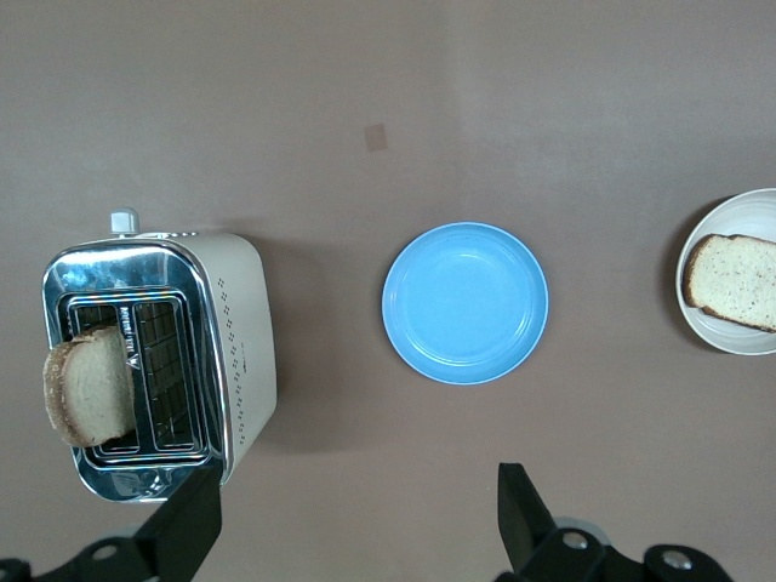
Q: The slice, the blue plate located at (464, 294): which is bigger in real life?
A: the blue plate
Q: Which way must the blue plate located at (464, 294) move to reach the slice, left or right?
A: left
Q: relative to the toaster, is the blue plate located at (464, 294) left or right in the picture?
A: right
